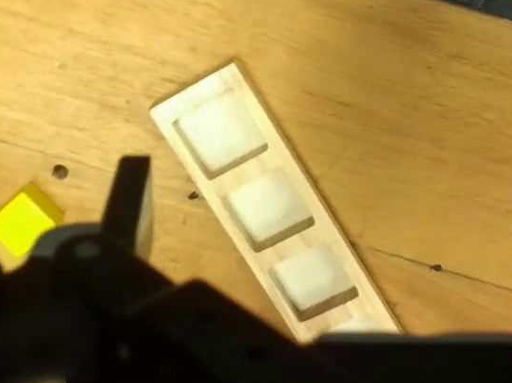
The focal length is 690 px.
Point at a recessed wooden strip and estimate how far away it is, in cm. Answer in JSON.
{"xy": [241, 175], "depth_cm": 37.8}
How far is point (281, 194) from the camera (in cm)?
38.1
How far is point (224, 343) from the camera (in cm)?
8.6
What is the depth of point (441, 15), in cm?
35.0
